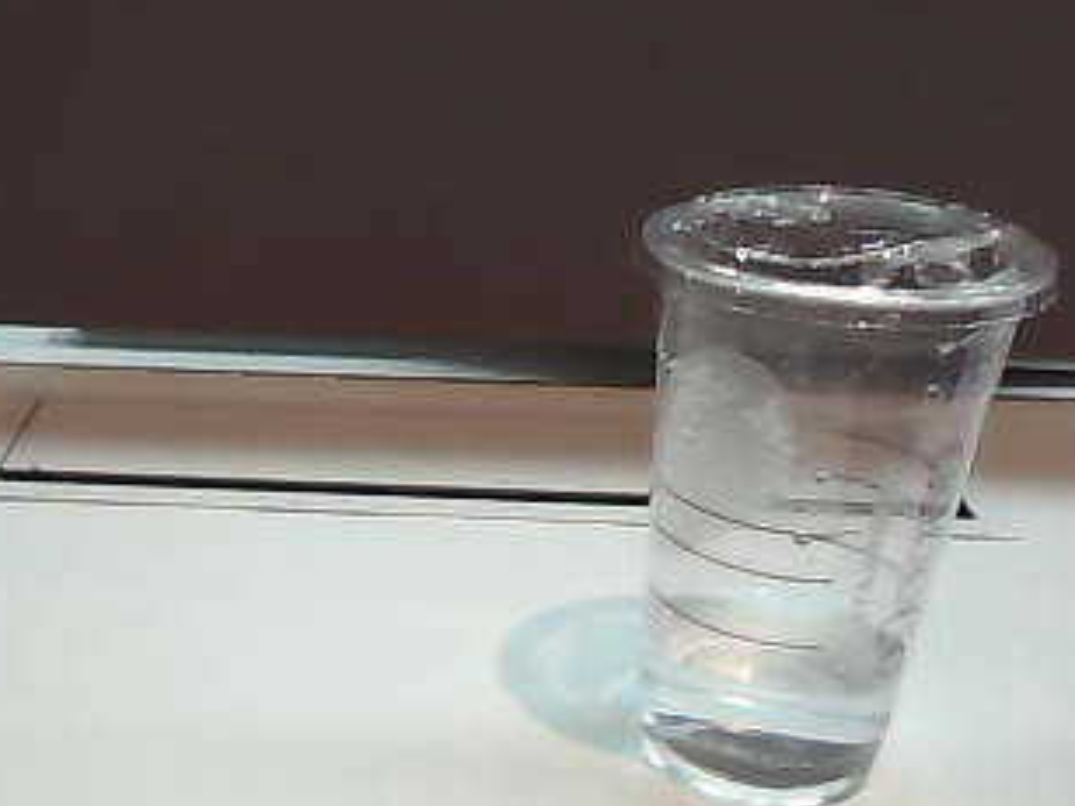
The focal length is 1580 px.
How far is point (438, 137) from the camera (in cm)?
66.5
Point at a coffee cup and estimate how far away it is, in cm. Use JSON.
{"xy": [821, 497], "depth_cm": 38.0}
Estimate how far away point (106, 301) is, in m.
0.71
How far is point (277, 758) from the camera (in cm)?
45.0
